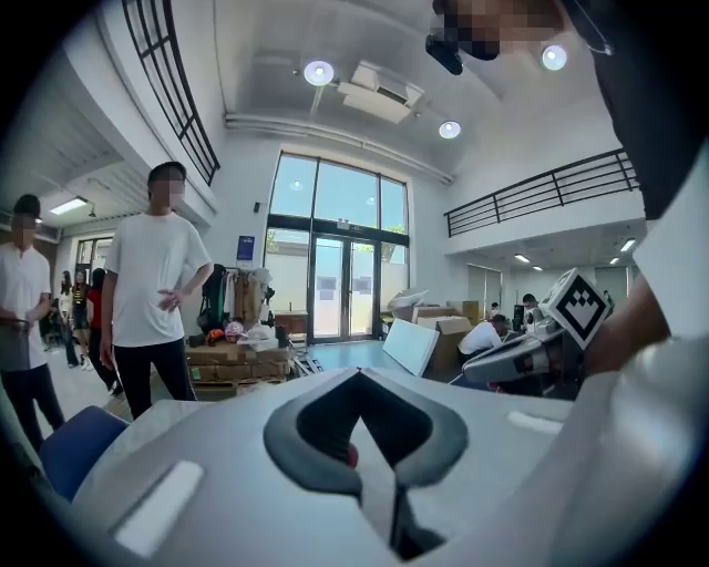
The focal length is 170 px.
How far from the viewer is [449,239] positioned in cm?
420.2

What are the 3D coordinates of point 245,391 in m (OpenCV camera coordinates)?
(-1.130, 1.087, 1.359)

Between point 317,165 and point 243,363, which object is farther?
point 317,165

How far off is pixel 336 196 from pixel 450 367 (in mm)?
3997

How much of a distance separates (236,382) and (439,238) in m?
5.152

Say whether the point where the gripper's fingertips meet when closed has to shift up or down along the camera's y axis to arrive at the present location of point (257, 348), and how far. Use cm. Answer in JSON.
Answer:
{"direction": "down", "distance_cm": 63.4}

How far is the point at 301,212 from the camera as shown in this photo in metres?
3.237

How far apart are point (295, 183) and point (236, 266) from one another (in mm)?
2134

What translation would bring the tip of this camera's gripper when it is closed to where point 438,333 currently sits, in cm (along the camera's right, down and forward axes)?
(107.7, 59.3, 194.0)

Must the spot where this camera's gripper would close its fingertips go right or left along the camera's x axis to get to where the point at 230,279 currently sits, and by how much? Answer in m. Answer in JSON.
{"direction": "left", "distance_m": 1.861}

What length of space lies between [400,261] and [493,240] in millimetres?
2240

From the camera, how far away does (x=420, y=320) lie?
99.05 inches

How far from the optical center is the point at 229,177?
244.2cm

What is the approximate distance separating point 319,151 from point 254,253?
8.828 feet

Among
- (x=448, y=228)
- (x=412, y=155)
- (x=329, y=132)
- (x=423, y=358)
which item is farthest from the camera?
(x=448, y=228)

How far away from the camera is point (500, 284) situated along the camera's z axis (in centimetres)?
597.9

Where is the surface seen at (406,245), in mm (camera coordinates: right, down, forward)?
(1283, -1032, 4161)

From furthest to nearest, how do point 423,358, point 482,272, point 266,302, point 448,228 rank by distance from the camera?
point 482,272, point 448,228, point 266,302, point 423,358

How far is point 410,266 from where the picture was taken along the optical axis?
410.6 centimetres

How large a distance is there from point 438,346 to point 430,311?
69.9cm

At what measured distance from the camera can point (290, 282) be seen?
3.133m

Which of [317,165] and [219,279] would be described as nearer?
[219,279]

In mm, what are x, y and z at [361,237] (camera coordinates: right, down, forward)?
(125, -1075, 3683)

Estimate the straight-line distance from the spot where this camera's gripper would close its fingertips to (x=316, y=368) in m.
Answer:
2.388

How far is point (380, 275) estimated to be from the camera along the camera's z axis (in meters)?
3.870

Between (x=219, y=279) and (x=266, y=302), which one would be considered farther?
(x=266, y=302)

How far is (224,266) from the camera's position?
2423mm
